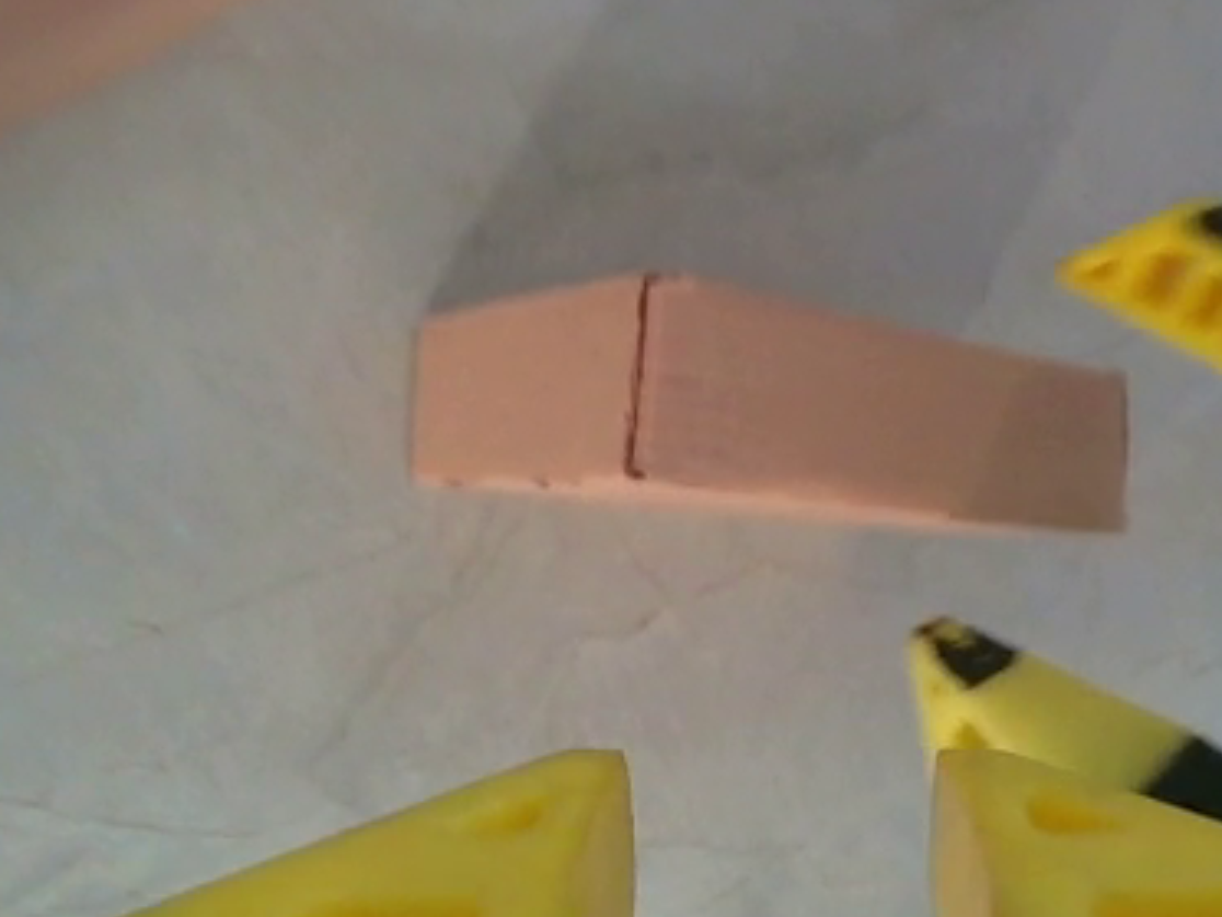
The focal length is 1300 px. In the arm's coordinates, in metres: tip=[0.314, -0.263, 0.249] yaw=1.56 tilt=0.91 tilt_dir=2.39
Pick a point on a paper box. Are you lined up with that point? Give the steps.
Paper box: pixel (655, 392)
Spot straight below the gripper: (49, 653)
Offset right in the image ≈ 0.076 m
Offset up in the image ≈ 0.049 m
Image right, in the arm's axes = (cos(yaw), sin(yaw)) = (cos(1.56), sin(1.56)) = (0.011, 1.000)
Image up, in the arm's axes = (-sin(yaw), cos(yaw)) = (-1.000, 0.011)
Move = offset right × image right + offset up × image up = 0.076 × (0.011, 1.000) + 0.049 × (-1.000, 0.011) = (-0.048, 0.077) m
Goal = tip + move = (0.314, -0.263) + (-0.048, 0.077) = (0.266, -0.186) m
Length of the move = √((-0.048)² + 0.077²) = 0.091 m
Lined up (within 0.02 m)? 0.091 ≥ 0.02, so no
